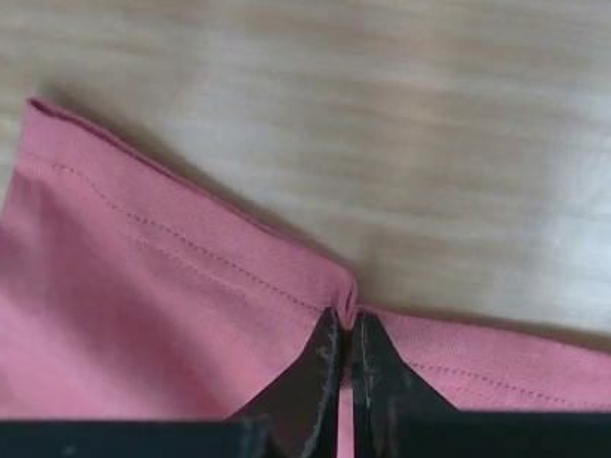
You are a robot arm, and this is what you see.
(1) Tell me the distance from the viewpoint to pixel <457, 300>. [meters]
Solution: 0.144
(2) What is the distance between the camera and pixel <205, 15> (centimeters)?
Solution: 12.7
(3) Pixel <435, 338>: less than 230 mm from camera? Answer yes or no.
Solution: yes
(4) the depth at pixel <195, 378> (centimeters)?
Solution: 16.5
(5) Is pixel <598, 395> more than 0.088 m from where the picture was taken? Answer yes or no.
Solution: yes
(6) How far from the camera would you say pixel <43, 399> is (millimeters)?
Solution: 184
